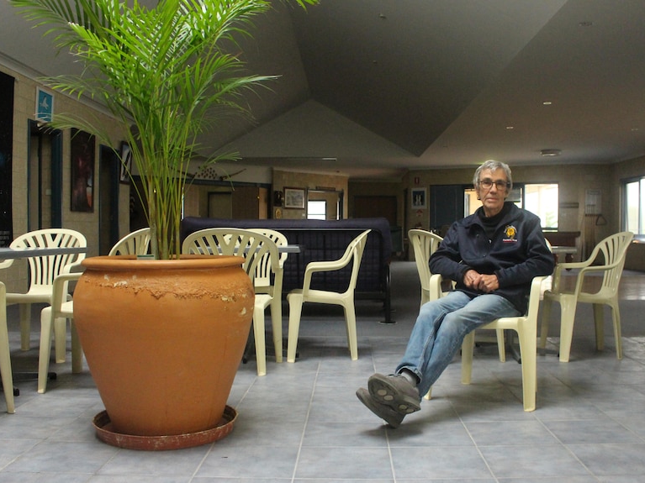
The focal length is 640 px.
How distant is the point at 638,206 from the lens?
1345 cm

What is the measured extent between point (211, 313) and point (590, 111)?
8.00 metres

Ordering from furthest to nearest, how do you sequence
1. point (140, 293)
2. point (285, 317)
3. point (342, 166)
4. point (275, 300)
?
point (342, 166) > point (285, 317) > point (275, 300) > point (140, 293)

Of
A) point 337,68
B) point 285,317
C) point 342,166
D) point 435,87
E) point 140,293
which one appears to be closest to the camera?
point 140,293

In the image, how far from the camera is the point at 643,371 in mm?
3412

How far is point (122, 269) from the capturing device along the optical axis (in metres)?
2.08

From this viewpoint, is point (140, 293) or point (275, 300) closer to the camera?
point (140, 293)

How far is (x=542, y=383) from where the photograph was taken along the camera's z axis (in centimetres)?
314

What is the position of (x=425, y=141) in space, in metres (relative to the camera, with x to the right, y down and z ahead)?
(1.95, -1.90, 12.16)

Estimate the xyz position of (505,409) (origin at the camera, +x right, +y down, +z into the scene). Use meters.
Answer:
(0.77, 0.71, 2.68)

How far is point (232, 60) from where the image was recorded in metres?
2.45

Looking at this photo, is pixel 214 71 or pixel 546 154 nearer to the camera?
pixel 214 71

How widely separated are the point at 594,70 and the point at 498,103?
1731 mm

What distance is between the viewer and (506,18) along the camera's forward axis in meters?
5.56

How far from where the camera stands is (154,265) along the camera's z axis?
2069 mm

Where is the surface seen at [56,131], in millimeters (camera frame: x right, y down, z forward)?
(-3121, -1294, 7450)

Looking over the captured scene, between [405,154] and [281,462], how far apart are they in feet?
41.4

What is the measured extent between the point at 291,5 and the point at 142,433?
685 cm

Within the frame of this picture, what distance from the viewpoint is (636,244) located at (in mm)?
12956

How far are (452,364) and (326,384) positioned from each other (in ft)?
2.87

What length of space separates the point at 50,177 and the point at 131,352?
242 inches

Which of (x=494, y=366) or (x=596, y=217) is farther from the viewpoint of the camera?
(x=596, y=217)

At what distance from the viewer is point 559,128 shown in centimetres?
1020
